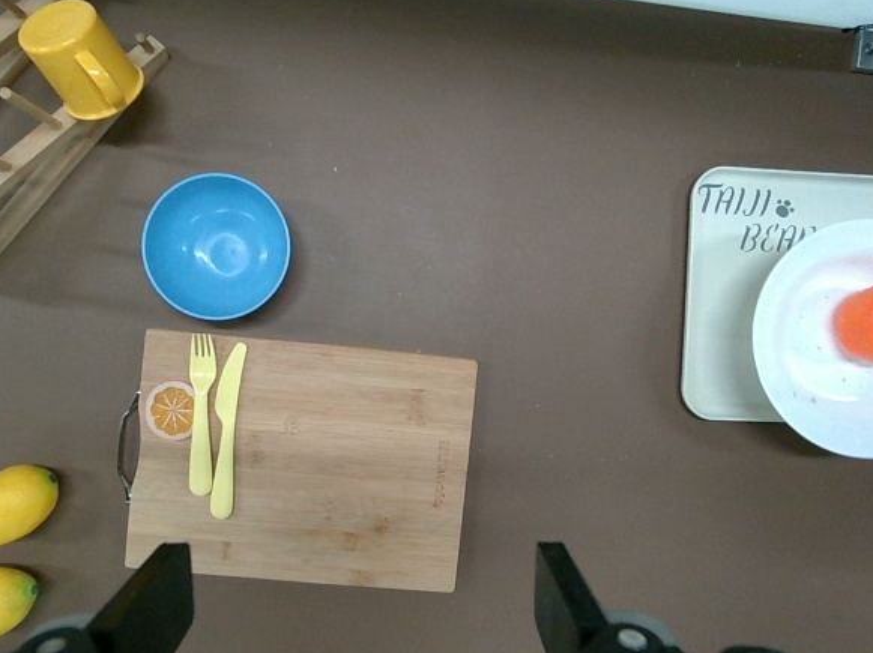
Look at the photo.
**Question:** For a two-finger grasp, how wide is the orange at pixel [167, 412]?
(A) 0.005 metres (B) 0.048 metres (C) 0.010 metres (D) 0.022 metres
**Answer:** (B)

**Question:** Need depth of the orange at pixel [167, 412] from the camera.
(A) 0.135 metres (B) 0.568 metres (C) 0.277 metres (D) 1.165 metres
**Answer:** (B)

